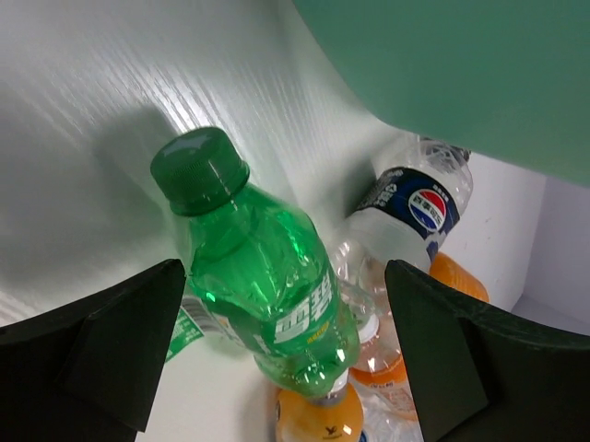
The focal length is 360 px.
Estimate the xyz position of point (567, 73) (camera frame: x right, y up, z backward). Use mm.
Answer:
(78, 44, -103)

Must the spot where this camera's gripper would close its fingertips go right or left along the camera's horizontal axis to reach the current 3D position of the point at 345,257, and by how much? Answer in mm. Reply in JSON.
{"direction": "right", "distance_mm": 33}

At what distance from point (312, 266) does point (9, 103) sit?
0.114 meters

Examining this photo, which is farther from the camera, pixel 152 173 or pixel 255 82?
pixel 255 82

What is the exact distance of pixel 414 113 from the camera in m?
0.182

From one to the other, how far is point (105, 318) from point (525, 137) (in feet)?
0.529

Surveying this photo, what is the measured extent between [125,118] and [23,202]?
0.044m

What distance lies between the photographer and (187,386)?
0.204 metres

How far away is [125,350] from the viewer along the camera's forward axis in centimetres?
10.0

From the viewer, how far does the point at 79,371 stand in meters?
0.079

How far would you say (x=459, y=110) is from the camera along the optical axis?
15.5 centimetres

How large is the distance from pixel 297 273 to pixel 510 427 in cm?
8.8

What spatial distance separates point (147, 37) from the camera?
0.124 meters

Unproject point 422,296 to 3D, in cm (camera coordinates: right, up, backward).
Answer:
(3.7, -2.1, -10.6)

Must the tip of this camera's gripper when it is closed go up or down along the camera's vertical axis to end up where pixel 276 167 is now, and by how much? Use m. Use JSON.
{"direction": "up", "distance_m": 0.047}

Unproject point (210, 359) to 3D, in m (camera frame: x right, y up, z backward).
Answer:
(-0.050, -0.077, -0.208)

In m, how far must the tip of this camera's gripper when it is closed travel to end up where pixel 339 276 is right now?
0.064

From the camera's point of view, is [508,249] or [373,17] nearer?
[373,17]

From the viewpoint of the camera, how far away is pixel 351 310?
0.703ft

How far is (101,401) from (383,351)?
0.724ft

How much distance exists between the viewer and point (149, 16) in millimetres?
122

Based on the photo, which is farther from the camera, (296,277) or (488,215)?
(488,215)

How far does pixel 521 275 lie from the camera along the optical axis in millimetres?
739

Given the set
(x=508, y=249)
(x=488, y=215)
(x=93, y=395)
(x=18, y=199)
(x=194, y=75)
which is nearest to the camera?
(x=93, y=395)

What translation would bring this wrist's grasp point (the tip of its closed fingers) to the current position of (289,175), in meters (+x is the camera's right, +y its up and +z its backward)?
(0.002, 0.043, -0.045)

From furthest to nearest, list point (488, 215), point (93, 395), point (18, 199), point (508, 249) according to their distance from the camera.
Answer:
point (508, 249), point (488, 215), point (18, 199), point (93, 395)

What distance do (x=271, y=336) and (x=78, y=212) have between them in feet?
0.287
